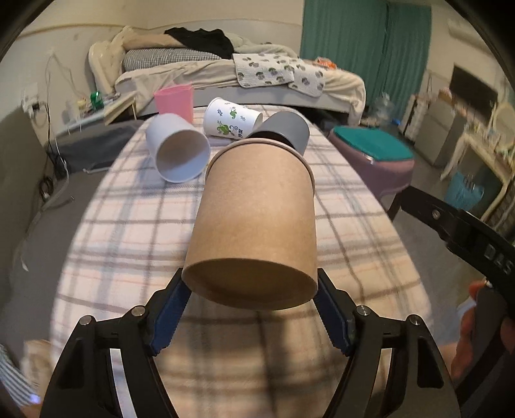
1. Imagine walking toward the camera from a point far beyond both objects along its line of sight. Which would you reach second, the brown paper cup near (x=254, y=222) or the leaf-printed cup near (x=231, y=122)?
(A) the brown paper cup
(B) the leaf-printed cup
A
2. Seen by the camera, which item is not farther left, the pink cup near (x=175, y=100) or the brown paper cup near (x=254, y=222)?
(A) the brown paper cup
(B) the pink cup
A
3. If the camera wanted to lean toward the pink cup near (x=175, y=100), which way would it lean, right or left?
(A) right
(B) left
B
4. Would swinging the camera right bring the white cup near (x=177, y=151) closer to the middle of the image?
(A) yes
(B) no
B
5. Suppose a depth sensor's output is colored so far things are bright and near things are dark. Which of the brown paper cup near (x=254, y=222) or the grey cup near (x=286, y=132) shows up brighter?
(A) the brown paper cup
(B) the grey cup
B
